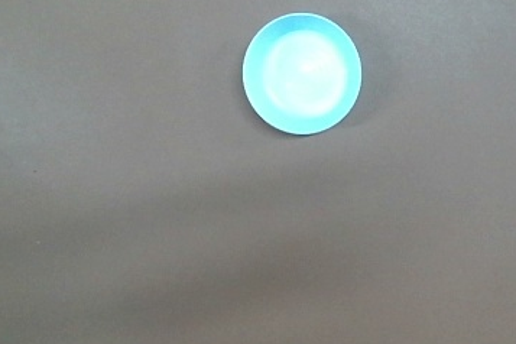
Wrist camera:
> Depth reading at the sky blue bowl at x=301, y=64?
23.5 inches
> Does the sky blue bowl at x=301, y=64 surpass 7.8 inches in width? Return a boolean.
False
